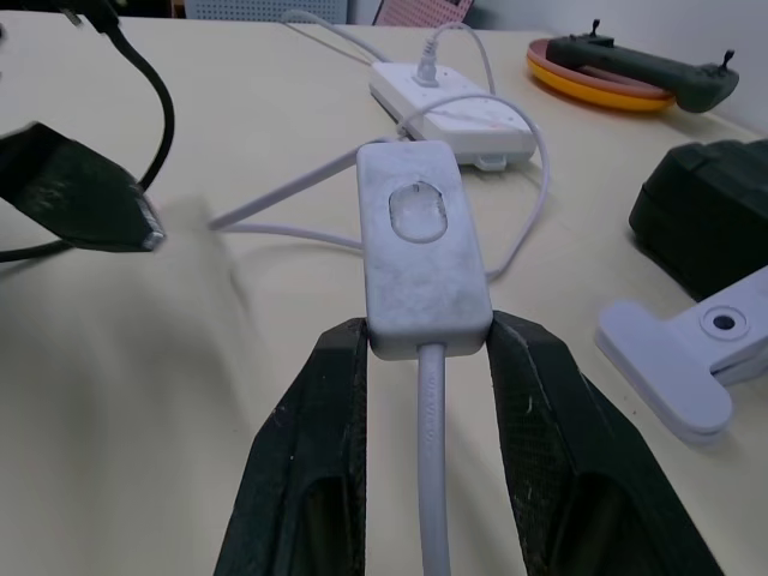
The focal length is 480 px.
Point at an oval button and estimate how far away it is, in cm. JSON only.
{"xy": [417, 215], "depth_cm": 10.5}
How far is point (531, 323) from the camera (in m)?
0.090
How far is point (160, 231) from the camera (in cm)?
14.5
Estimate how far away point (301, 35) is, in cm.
60.8
